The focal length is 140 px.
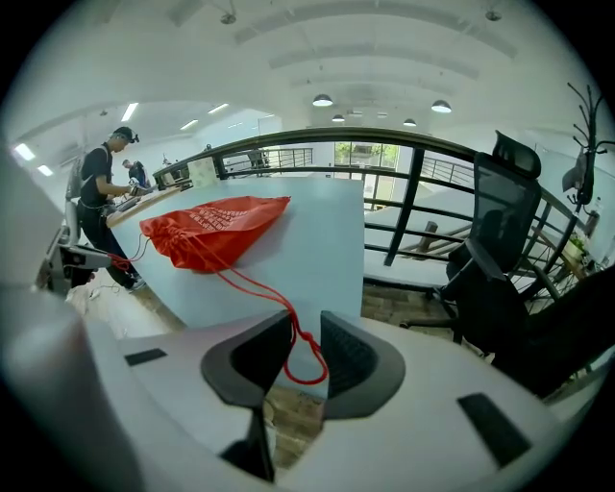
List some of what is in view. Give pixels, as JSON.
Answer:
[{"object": "black office chair", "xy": [504, 260]}]

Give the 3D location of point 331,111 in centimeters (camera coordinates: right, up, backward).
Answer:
(99.7, 504.3, -452.6)

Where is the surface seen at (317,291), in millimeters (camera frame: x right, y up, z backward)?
(14, -61, -167)

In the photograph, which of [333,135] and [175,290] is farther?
[333,135]

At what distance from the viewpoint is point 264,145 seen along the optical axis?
818 millimetres

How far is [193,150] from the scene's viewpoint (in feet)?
15.136

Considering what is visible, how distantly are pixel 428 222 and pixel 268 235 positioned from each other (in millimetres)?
2665

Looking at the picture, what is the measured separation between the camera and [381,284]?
99.2cm

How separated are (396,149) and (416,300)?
5943mm

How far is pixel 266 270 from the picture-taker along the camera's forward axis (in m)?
0.199

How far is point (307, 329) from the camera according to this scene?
129 millimetres

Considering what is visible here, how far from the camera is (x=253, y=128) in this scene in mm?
4448

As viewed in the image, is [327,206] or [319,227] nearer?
[319,227]

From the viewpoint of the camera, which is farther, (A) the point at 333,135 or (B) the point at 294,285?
(A) the point at 333,135

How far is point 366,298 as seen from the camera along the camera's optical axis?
0.943 meters

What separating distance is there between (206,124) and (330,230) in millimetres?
6962

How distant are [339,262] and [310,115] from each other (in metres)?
6.948

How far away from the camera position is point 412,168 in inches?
24.80
